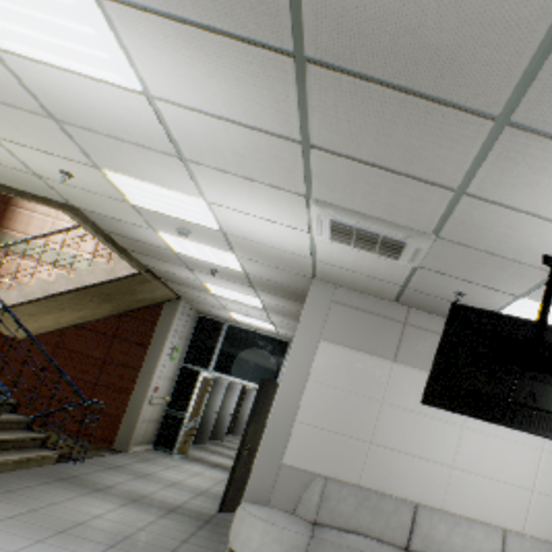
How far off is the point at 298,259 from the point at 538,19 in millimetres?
5100

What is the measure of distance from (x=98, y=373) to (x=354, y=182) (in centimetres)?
1074

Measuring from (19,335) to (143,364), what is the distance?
2375 mm

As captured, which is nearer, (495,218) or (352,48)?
(352,48)

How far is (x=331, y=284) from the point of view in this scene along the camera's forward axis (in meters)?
7.98

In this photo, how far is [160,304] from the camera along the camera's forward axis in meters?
14.3

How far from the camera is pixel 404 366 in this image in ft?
25.4

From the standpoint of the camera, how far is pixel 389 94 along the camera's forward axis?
3.19 m

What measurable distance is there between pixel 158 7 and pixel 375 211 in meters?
2.25

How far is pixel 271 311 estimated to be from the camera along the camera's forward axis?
12029 millimetres

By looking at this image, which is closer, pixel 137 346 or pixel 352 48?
pixel 352 48

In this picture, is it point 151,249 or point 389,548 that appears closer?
point 389,548

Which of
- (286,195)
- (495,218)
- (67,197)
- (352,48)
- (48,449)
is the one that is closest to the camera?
(352,48)

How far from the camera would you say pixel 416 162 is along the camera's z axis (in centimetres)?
382

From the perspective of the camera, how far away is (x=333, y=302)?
797cm

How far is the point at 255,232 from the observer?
6.77 meters

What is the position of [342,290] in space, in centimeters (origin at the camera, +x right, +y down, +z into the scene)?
(84, 19, 799)

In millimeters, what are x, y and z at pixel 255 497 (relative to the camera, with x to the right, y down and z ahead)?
(-190, 2521, 7530)

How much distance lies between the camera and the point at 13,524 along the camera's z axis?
6.55 metres

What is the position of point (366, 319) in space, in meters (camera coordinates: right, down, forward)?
(1.13, 0.53, 7.89)

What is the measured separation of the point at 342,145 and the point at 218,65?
858 millimetres

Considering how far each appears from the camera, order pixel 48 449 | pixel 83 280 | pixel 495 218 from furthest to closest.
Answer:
pixel 83 280, pixel 48 449, pixel 495 218

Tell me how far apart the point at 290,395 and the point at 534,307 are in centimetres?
308
